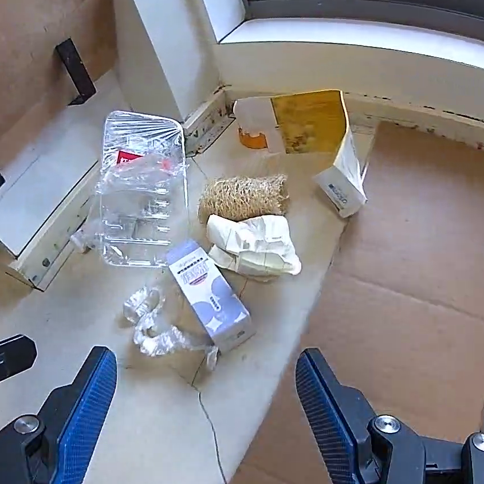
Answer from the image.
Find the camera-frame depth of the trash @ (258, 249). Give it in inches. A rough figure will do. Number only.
12
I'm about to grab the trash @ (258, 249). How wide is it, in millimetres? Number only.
75
